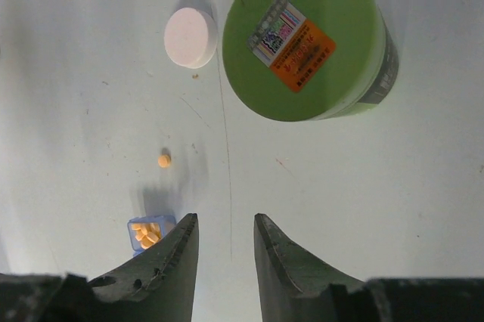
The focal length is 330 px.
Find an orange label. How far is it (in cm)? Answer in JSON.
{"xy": [310, 48], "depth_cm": 9.6}
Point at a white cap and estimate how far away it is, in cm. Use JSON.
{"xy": [190, 32], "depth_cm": 22.6}
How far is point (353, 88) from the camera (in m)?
0.09
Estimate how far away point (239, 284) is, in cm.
25.9
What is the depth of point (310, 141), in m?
0.21
